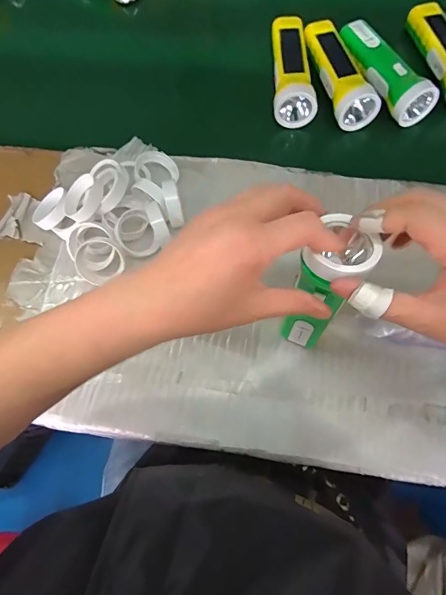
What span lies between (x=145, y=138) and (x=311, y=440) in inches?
36.86

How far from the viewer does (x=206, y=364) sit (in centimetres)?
40.1

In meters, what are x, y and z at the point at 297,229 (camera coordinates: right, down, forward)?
(0.045, -0.041, 0.228)

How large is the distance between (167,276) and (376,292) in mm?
133

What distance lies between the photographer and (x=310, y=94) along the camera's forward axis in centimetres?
48.9

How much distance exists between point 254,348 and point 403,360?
15.7 centimetres

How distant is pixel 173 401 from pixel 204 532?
172 millimetres

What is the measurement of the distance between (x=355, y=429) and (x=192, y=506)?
20.1 centimetres

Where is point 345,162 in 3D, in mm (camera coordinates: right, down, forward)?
(176, -194, 553)

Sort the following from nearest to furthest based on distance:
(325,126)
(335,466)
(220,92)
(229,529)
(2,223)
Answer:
(229,529)
(335,466)
(2,223)
(325,126)
(220,92)

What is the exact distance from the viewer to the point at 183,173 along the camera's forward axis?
0.477 metres

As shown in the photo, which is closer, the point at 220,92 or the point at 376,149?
the point at 376,149

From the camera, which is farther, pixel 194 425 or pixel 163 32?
pixel 163 32

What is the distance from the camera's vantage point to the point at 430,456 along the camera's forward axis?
14.49 inches

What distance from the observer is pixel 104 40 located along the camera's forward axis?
82.2cm

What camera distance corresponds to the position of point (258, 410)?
1.264 ft

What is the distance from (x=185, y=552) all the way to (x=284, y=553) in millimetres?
57

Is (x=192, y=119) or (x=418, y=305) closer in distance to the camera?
(x=418, y=305)

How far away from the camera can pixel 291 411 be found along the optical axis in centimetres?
38.3

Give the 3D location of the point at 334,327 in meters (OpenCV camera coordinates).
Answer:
(0.122, 0.034, 0.414)

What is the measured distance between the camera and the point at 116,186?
42.1 cm

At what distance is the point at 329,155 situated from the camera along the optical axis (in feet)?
1.809

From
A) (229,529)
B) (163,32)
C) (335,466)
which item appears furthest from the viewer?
(163,32)
